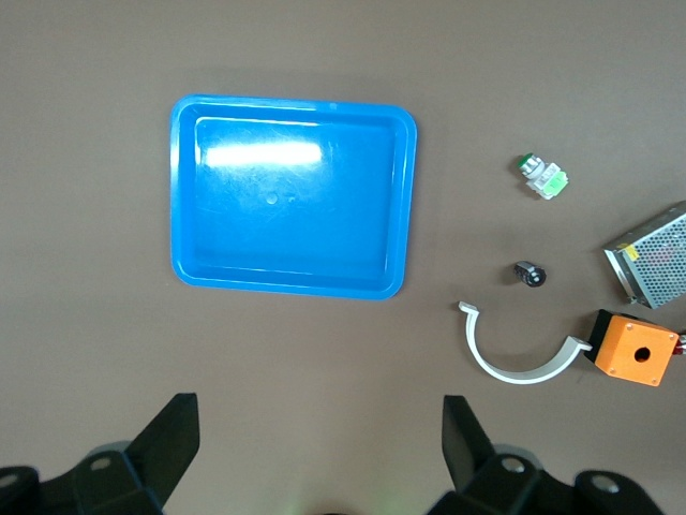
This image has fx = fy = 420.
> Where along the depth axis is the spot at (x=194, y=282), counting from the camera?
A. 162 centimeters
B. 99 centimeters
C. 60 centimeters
C
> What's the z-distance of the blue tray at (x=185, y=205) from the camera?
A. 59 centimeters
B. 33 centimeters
A
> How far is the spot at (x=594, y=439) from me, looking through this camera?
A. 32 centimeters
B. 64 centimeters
B
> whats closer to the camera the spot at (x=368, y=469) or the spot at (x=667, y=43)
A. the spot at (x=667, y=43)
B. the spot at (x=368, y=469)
A
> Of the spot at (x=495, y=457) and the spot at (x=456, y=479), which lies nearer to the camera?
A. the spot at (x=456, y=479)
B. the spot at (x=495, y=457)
B
